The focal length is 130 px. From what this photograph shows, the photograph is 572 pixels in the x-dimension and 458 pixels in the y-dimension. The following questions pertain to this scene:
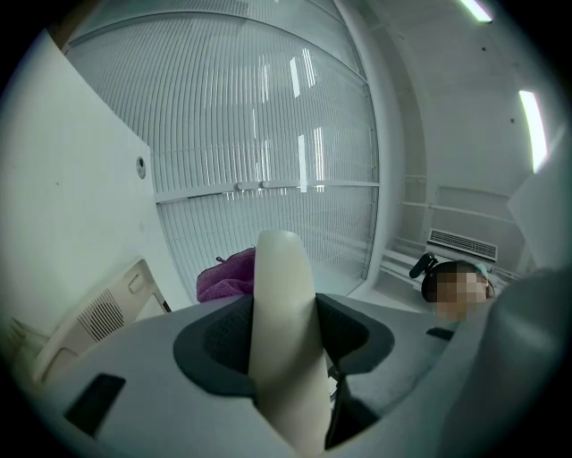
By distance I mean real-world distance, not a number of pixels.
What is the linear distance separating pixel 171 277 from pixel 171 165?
1.362ft

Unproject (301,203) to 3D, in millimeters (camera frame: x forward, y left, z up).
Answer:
(730, -83, 133)

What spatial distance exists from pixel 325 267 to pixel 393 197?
130.7 centimetres

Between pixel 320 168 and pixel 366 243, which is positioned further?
pixel 366 243

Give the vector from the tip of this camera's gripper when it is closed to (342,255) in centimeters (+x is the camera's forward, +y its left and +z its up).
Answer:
(95.5, -45.9, -17.6)

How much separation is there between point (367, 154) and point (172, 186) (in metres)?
1.406

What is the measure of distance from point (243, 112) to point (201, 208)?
449 mm

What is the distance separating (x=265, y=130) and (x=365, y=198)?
1.019 m

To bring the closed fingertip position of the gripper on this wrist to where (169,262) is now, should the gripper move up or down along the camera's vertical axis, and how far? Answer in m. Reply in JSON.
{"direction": "down", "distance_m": 0.081}

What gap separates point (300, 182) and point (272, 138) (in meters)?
0.255

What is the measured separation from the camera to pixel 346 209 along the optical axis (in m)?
0.970

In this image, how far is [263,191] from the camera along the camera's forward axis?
1.974ft

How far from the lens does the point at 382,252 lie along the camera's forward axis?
1506mm

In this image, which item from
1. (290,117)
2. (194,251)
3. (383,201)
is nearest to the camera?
(194,251)

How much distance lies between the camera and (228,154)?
0.481 metres

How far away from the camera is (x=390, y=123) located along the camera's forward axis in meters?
1.140

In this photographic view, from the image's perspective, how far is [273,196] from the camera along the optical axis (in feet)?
2.077

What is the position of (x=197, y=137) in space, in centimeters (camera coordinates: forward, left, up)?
(40.1, 33.8, 34.3)

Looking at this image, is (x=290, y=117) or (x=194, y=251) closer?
(x=194, y=251)

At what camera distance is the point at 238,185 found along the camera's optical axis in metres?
0.506

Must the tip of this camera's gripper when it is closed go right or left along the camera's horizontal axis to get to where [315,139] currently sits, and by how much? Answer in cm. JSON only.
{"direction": "right", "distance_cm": 15.5}

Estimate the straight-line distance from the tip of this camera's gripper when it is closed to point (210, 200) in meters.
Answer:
0.519

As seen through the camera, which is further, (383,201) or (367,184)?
(383,201)

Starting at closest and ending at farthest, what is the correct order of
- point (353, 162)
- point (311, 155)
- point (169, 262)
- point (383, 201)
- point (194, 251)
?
point (169, 262) < point (194, 251) < point (311, 155) < point (353, 162) < point (383, 201)

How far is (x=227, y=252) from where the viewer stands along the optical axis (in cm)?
57.1

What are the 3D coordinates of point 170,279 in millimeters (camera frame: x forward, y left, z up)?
(384, 421, -188)

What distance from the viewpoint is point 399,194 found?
152.9cm
